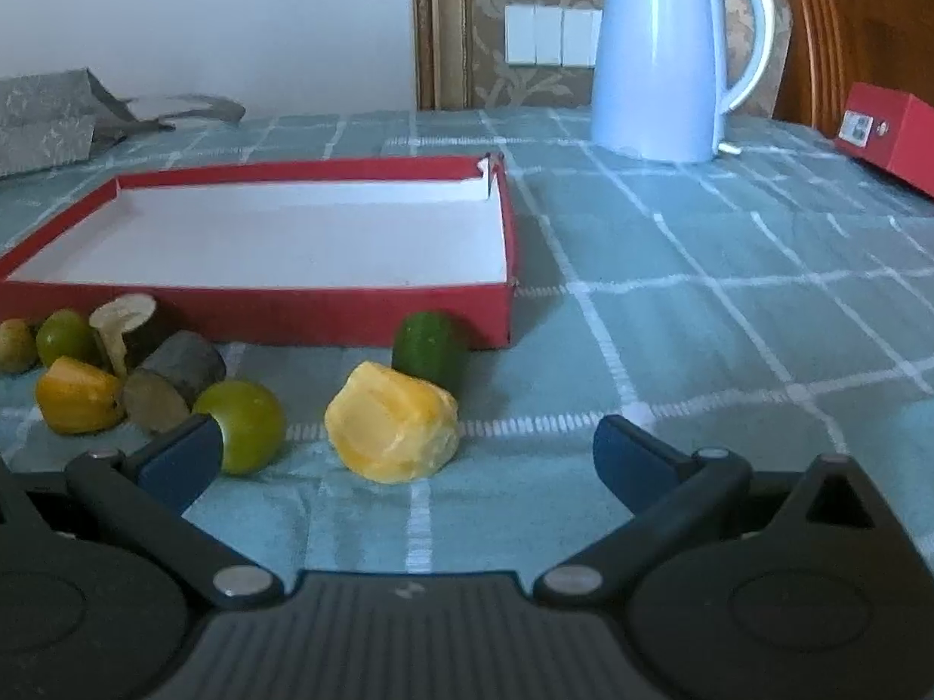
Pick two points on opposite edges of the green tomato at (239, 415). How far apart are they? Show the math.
Real span ≈ 3.5 cm
Endpoints: (223, 380), (265, 468)
Span in pixels = sqrt((265 - 223)^2 + (468 - 380)^2) = 98 px
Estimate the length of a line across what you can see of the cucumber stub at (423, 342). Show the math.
Real span ≈ 3.2 cm
Endpoints: (397, 330), (467, 363)
Span in pixels = sqrt((467 - 397)^2 + (363 - 330)^2) = 77 px
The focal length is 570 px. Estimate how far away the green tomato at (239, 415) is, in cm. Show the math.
Distance from the camera = focal length * real span / span in pixels = 570 * 3.5 / 98 = 20.4 cm
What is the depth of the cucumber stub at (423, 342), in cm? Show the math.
Distance from the camera = focal length * real span / span in pixels = 570 * 3.2 / 77 = 23.7 cm
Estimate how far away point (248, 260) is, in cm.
35.2
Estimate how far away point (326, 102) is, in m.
0.894
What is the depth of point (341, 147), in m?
0.586
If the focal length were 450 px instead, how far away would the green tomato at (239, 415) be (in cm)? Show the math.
Distance from the camera = focal length * real span / span in pixels = 450 * 3.5 / 98 = 16.1 cm
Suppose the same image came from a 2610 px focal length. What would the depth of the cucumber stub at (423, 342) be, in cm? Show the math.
Distance from the camera = focal length * real span / span in pixels = 2610 * 3.2 / 77 = 108.5 cm
